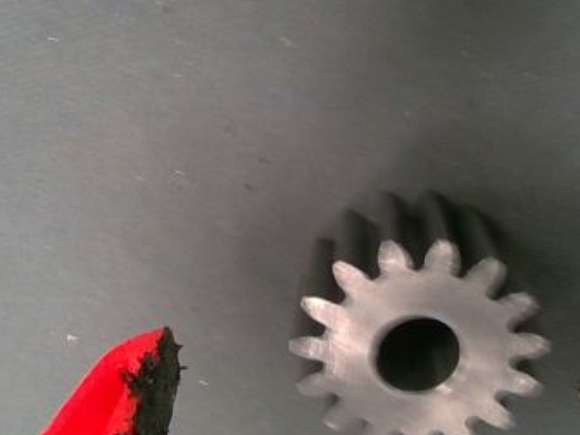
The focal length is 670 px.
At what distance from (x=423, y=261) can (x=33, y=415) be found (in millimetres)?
97

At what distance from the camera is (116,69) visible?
0.122 meters

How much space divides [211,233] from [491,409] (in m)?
0.060

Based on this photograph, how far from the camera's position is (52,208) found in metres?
0.133

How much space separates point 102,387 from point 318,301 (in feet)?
0.125

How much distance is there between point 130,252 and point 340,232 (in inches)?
1.66

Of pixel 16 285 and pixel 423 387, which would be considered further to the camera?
pixel 16 285

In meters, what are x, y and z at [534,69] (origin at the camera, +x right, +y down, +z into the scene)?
(0.043, -0.026, 0.116)

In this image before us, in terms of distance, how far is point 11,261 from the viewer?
0.138 meters

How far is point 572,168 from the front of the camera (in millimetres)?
121

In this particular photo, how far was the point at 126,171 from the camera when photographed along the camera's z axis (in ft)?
0.422

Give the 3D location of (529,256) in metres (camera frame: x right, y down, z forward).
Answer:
(0.046, 0.008, 0.128)

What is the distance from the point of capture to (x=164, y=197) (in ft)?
0.426

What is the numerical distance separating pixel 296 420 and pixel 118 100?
0.251ft

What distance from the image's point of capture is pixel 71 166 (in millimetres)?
129

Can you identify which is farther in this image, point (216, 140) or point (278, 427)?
point (278, 427)

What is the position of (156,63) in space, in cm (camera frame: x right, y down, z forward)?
(-2.4, -2.8, 12.1)

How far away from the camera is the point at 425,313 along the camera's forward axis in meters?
0.106

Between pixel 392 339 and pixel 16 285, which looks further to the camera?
pixel 16 285

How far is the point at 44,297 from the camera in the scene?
140mm

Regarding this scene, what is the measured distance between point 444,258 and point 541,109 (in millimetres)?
37
